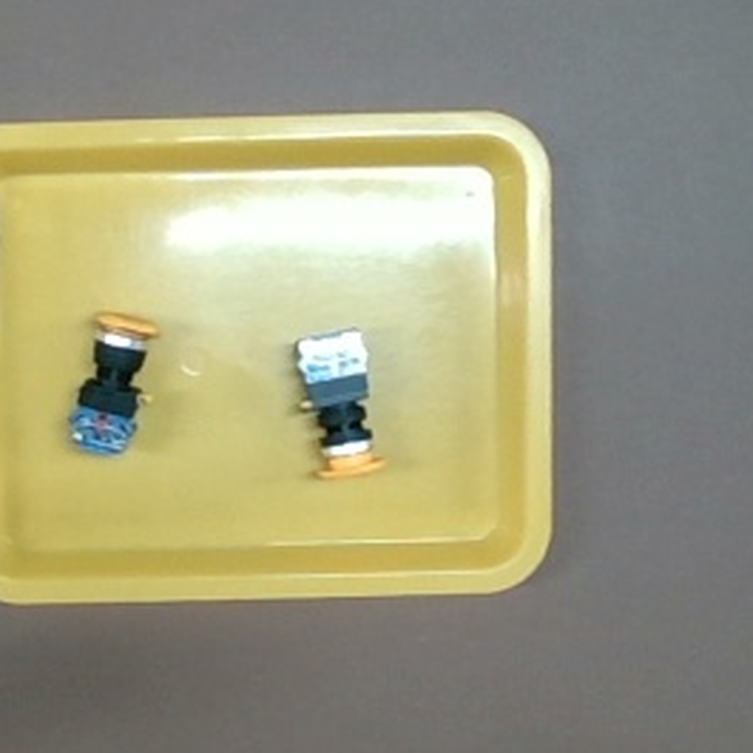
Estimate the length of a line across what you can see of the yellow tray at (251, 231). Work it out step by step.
True span ≈ 26.3 cm
Edge pixels: (241, 117), (252, 594)
Apparent span = √((252 - 241)² + (594 - 117)²) = 477 px
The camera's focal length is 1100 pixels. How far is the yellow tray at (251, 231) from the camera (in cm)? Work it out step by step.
Depth = focal length · true span / apparent span = 1100 · 26.3 / 477 = 60.6 cm
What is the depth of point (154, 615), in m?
0.642
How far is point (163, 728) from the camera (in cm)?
64.8
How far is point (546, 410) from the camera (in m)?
0.607
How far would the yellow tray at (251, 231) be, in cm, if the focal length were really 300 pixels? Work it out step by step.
Depth = focal length · true span / apparent span = 300 · 26.3 / 477 = 16.5 cm
